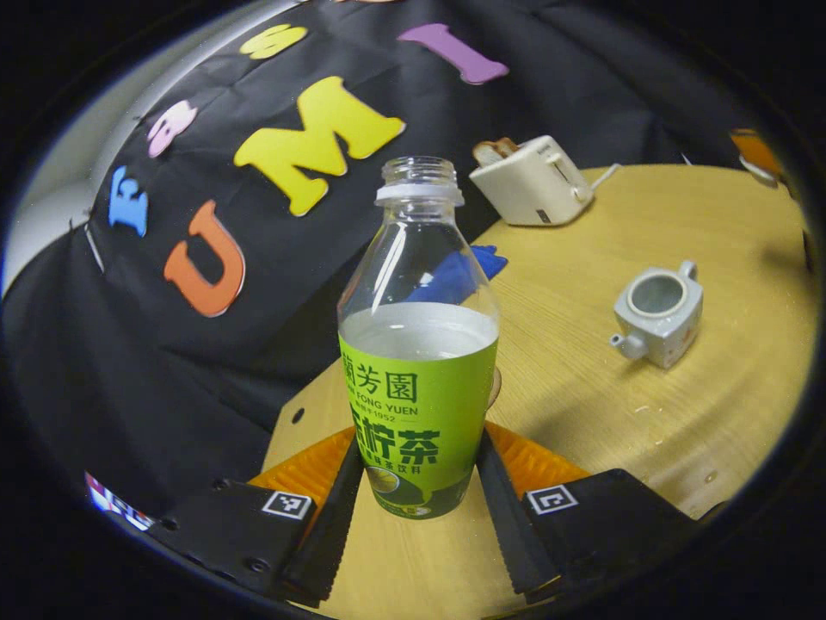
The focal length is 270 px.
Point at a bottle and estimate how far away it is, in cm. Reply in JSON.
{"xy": [416, 304], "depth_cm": 8.3}
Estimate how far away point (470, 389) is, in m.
0.09
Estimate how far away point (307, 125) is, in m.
0.43
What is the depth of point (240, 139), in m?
0.42
